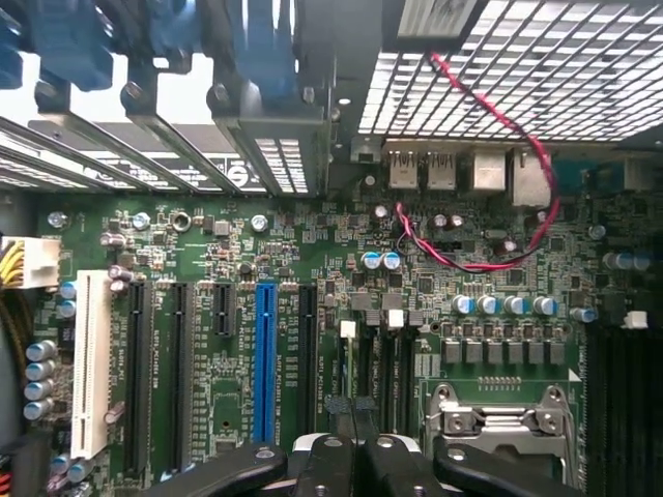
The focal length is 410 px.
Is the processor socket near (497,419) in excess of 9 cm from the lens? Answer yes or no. Yes
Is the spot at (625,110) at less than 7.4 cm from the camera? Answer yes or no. No
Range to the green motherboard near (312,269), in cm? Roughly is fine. 21 cm
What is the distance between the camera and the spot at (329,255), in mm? 206 mm
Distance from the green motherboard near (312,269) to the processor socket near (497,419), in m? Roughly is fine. 0.12 m
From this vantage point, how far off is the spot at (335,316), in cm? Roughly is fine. 20 cm
